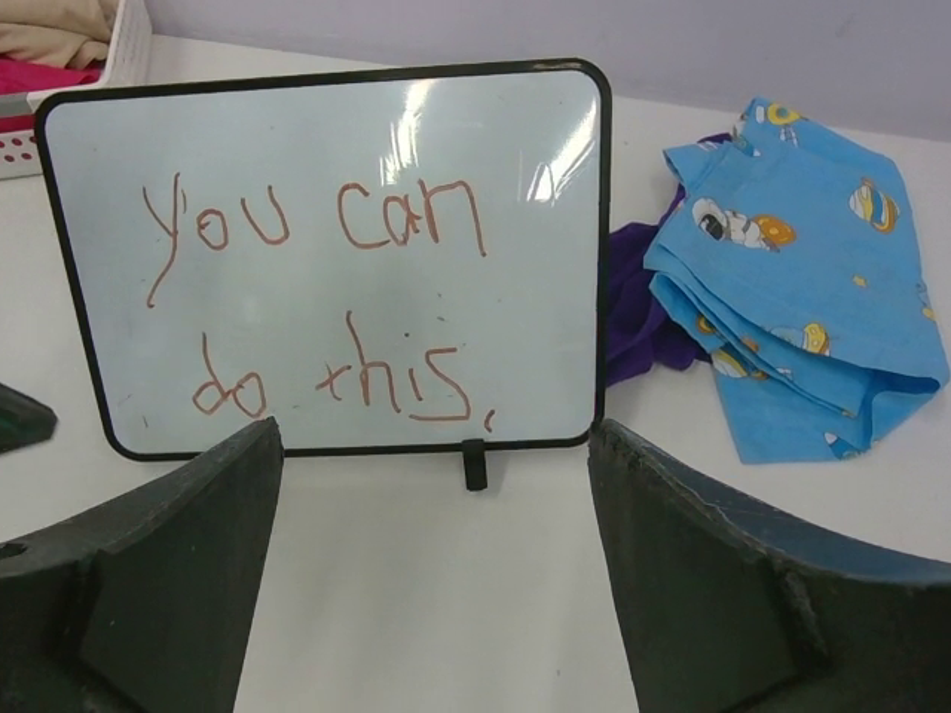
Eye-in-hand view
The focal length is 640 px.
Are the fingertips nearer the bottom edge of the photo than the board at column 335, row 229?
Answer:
Yes.
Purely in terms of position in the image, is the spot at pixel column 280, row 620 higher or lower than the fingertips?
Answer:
The spot at pixel column 280, row 620 is lower in the image.
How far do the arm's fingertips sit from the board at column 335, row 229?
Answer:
I estimate 0.22 m.
